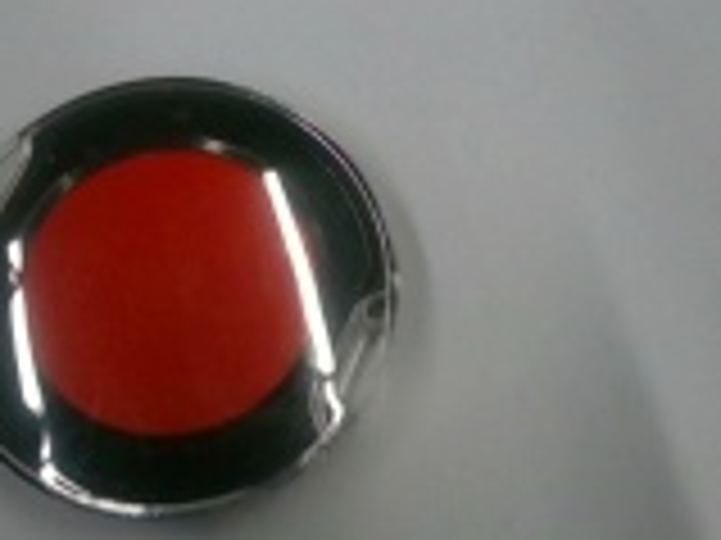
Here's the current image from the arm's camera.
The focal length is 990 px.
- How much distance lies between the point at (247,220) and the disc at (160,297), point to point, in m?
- roughly 0.016 m
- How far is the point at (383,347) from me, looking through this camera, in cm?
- roughly 12.9 cm
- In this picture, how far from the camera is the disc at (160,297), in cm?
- roughly 13.0 cm
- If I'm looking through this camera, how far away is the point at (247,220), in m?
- roughly 0.133 m
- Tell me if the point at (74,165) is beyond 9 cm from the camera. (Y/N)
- Y
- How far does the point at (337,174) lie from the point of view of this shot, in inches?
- roughly 5.3 in
